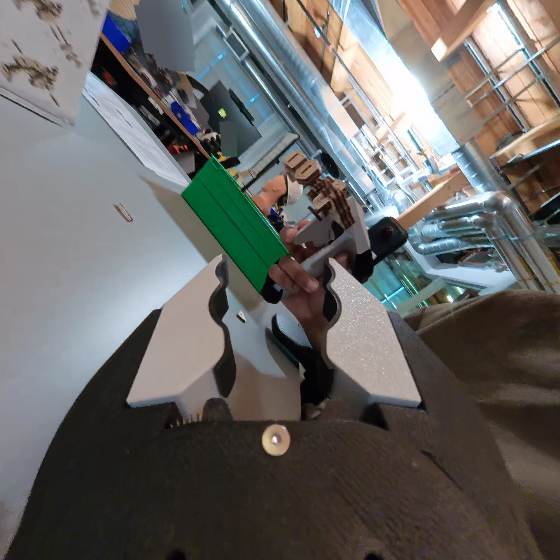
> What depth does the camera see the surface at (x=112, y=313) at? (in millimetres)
approx. 152 millimetres
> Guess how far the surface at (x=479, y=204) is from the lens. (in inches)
approx. 87 inches
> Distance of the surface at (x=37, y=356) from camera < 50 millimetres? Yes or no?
no
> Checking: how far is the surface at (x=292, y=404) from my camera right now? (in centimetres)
approx. 28 centimetres
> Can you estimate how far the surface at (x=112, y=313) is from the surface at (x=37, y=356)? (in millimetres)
approx. 50 millimetres
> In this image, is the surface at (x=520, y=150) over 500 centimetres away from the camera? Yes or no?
no
